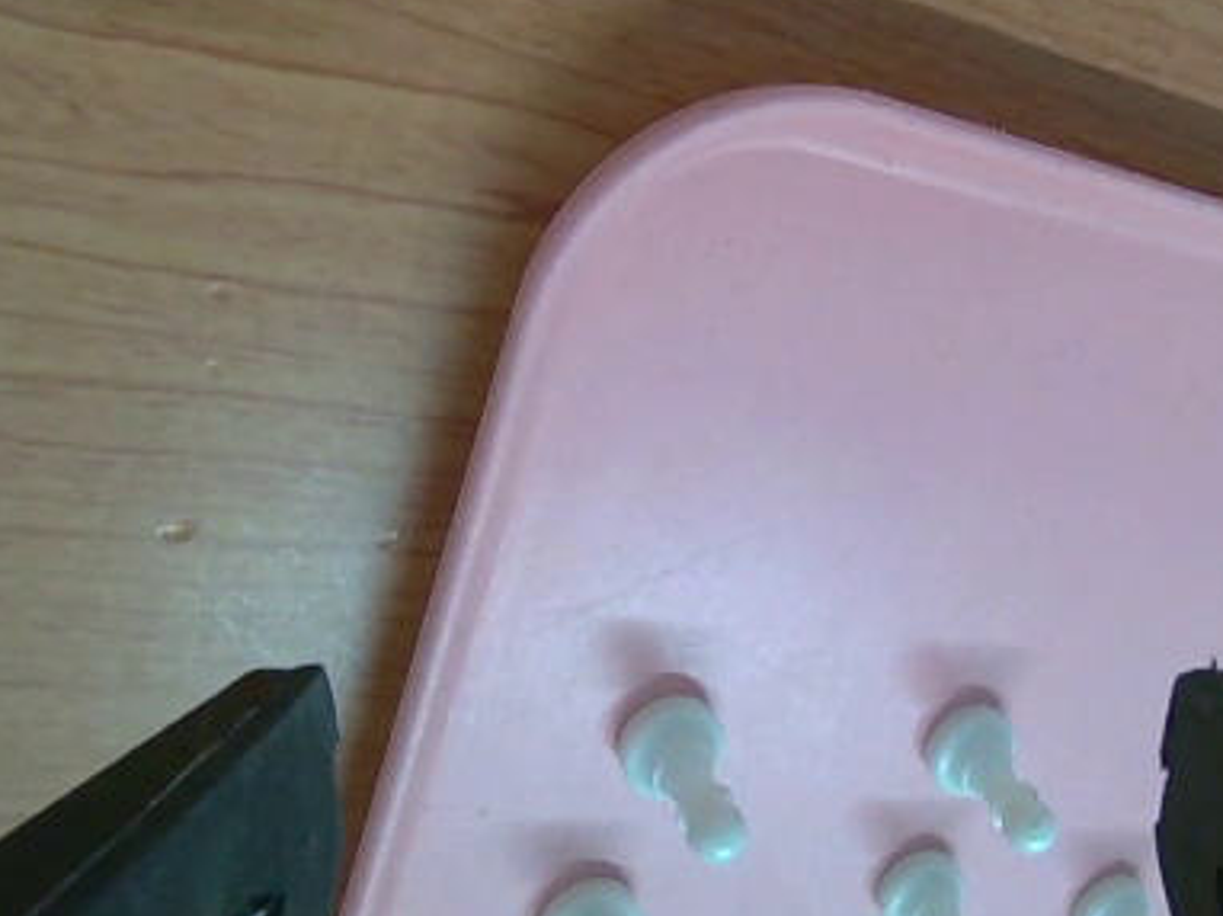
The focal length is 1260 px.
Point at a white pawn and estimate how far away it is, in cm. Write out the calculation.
Pixel: (673, 738)
Edge pixels: (659, 698), (698, 853)
Size in pixels = √((698 − 659)² + (853 − 698)²) = 160 px
True size ≈ 2.2 cm
Distance = focal length × true size / size in pixels = 1260 × 2.2 / 160 = 17.3 cm
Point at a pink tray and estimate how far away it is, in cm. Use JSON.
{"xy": [894, 408], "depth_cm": 17.8}
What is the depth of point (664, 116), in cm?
15.3
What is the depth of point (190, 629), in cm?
15.5
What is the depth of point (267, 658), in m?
0.160
